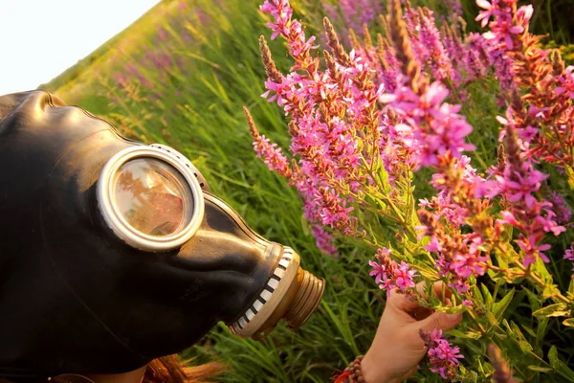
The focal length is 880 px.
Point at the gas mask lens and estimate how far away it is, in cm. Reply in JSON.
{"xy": [150, 197], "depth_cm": 58.0}
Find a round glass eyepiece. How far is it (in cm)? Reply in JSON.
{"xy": [152, 196], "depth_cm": 58.2}
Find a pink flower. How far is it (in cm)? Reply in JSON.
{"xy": [390, 272], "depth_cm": 60.4}
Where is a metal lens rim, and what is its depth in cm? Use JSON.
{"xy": [119, 217], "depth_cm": 54.8}
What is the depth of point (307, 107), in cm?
60.8
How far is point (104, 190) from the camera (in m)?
0.547
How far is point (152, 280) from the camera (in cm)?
57.4
